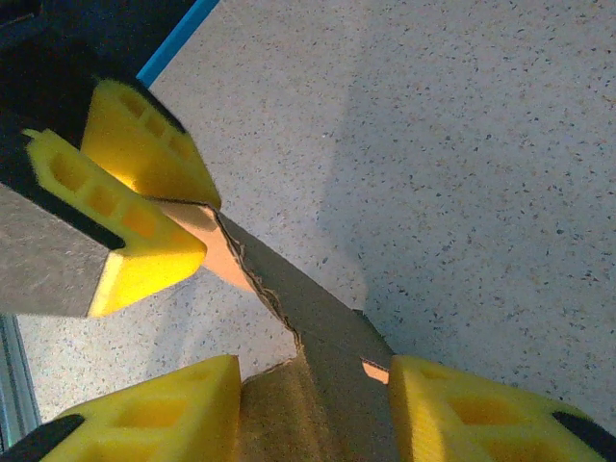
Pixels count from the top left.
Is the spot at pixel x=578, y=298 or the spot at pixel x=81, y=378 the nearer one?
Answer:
The spot at pixel x=578, y=298 is the nearer one.
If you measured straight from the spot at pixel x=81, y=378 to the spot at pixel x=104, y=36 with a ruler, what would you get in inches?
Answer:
Roughly 17.6 inches.
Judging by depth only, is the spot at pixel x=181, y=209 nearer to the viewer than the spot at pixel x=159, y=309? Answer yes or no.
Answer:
Yes.
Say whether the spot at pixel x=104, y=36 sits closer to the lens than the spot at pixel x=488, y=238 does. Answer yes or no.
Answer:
No.
